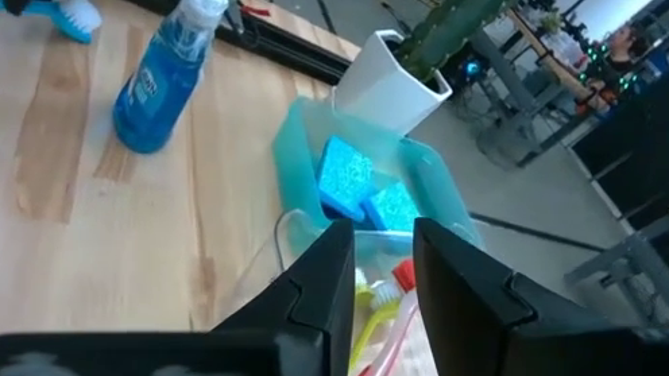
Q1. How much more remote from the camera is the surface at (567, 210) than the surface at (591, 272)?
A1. approx. 0.91m

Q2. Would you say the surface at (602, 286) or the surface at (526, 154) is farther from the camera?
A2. the surface at (526, 154)

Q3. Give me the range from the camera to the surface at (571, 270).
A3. approx. 3.00m

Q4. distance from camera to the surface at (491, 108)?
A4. approx. 3.96m

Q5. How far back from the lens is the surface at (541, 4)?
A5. approx. 3.82m

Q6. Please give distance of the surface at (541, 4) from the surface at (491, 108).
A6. approx. 1.04m

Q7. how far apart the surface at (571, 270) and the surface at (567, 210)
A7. approx. 0.90m

